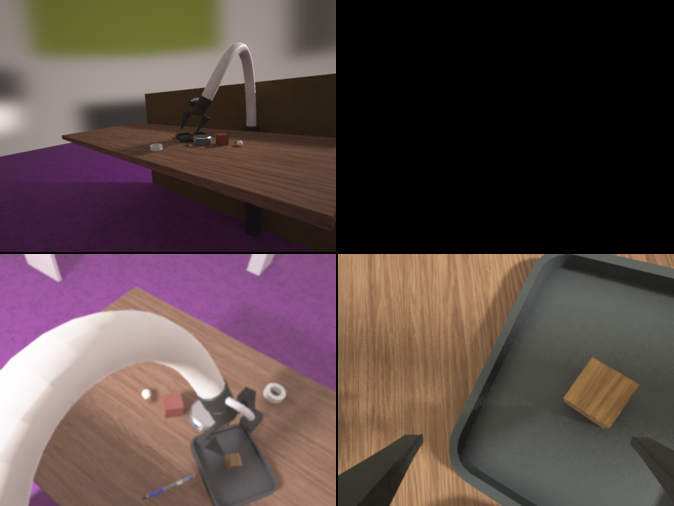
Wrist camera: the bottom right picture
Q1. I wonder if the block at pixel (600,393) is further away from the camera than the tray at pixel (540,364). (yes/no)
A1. no

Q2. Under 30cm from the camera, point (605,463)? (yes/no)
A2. yes

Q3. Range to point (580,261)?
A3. 6.6in

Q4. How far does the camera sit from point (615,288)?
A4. 6.6in

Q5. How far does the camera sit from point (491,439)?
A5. 6.7in

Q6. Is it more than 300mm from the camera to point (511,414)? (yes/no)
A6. no

